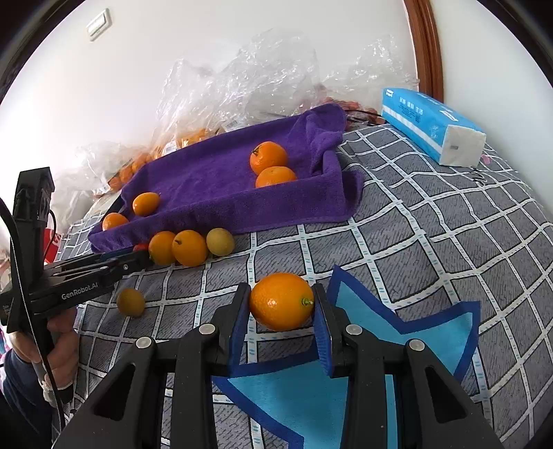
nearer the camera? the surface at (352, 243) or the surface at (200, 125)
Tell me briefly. Closer: the surface at (352, 243)
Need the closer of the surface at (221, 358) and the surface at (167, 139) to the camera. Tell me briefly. The surface at (221, 358) is nearer.
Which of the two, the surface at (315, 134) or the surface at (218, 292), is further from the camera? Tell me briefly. I think the surface at (315, 134).
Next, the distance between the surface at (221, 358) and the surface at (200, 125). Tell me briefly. They're about 45.2 cm apart.
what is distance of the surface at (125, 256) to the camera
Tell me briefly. The camera is 15.5 cm from the surface at (125, 256).
